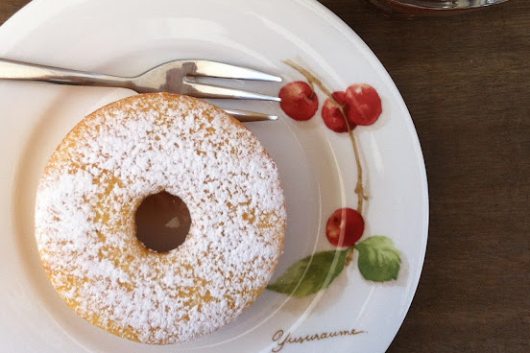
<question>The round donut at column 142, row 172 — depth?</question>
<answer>27.4 centimetres</answer>
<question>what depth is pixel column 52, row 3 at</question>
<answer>28.7 centimetres</answer>
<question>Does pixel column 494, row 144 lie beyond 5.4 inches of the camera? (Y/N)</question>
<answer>Y</answer>
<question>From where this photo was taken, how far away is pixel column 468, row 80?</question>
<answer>31.3 centimetres</answer>
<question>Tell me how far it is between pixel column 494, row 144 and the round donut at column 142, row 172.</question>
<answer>13.9 centimetres</answer>
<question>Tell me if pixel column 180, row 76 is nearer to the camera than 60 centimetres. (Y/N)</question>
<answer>Y</answer>
